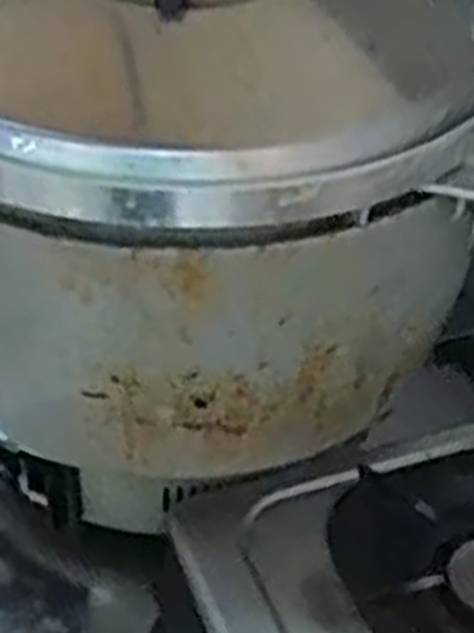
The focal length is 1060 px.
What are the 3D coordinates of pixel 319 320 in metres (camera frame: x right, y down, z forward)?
(0.050, 0.003, 0.651)

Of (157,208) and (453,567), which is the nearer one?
(157,208)

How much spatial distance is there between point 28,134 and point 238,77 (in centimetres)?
18.5

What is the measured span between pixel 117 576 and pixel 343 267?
0.417m

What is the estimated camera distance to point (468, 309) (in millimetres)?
1135

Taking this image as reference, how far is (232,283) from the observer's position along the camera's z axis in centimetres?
61.4

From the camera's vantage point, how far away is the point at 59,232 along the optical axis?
0.598 m

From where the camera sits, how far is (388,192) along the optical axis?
610 mm

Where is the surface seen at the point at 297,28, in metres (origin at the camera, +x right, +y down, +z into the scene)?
(0.039, -0.183, 0.708)

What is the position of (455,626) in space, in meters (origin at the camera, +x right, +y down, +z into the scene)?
(0.150, 0.211, 0.699)

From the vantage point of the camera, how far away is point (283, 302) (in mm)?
628

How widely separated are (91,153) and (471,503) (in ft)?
1.292

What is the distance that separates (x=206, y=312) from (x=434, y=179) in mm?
155

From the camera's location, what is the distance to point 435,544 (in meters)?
0.750

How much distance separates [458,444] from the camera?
0.820m

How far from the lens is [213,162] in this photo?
22.74 inches

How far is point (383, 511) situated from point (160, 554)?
22.8cm

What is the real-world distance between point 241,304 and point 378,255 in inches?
3.49

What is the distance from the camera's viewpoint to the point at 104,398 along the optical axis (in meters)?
0.672
